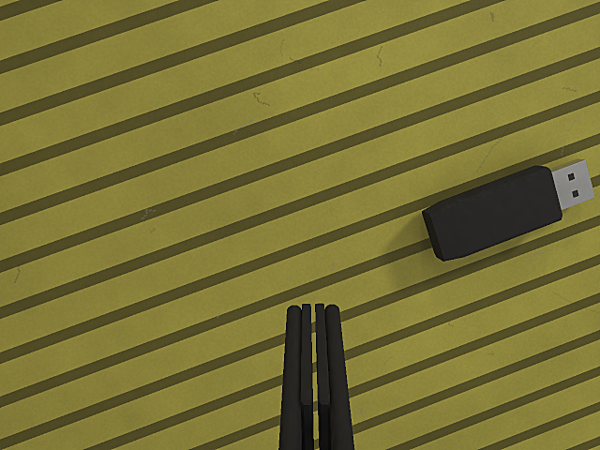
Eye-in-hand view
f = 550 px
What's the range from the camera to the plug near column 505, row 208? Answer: It's roughly 6.1 in from the lens.
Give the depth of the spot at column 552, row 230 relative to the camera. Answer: It's 6.6 in away.
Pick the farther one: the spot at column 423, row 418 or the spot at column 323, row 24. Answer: the spot at column 423, row 418
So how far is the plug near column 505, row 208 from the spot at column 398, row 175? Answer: Somewhere around 1.2 in.
